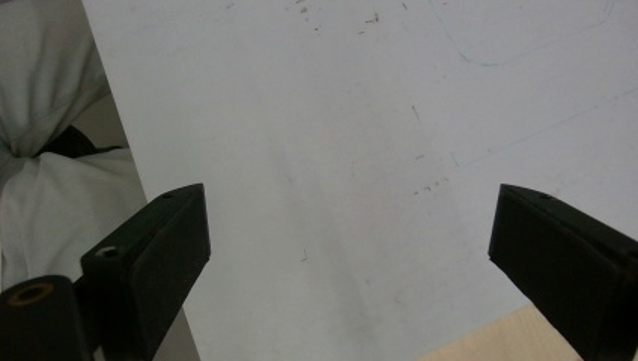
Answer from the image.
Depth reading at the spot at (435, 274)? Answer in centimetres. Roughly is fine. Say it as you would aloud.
Twenty-six centimetres
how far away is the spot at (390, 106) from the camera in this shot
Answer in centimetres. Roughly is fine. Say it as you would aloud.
Twenty-nine centimetres
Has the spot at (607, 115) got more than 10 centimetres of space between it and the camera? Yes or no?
Yes
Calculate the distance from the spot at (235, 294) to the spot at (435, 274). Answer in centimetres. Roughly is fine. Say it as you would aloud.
Sixteen centimetres
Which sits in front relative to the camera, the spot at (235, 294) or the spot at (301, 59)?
The spot at (235, 294)
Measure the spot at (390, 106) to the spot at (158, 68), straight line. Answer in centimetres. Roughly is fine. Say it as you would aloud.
Twenty-one centimetres
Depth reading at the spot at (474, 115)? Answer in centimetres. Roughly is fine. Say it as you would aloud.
Twenty-nine centimetres
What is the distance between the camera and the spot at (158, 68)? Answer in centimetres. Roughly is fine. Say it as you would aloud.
Twenty-eight centimetres
